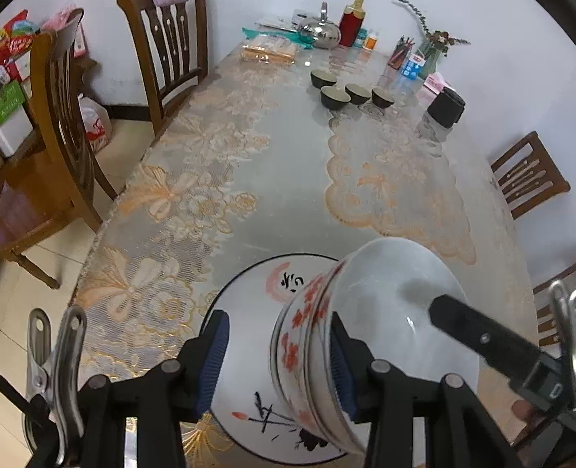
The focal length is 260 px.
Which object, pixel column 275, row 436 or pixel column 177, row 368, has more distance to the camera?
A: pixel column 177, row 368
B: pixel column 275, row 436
B
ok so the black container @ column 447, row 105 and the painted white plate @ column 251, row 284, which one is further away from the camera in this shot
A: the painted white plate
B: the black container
B
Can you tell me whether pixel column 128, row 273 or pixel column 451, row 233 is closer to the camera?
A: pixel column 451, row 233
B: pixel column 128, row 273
B
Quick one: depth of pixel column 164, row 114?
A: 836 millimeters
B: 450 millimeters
A
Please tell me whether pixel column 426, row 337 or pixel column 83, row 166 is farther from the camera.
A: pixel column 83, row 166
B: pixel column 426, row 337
A
